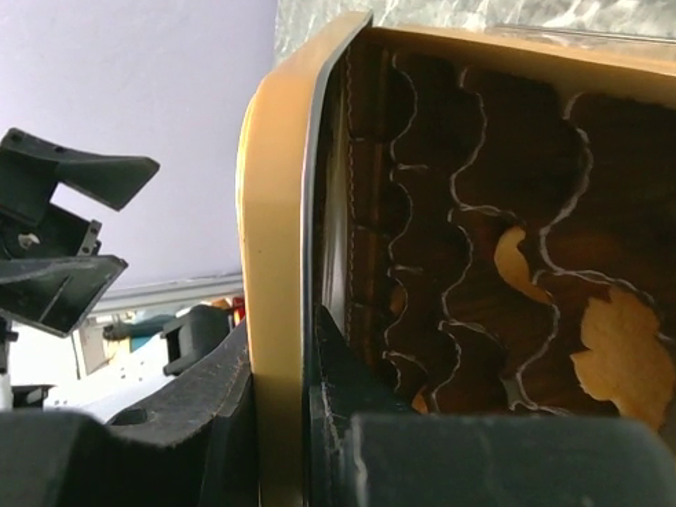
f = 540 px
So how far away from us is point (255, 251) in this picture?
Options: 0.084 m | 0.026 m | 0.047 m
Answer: 0.084 m
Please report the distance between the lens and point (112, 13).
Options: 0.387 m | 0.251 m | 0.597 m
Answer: 0.597 m
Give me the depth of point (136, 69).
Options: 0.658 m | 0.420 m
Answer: 0.658 m
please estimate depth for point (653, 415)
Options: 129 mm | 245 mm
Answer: 129 mm
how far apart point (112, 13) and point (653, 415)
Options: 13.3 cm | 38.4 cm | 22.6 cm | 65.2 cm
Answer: 65.2 cm
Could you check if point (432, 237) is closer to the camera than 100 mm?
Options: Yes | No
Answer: No
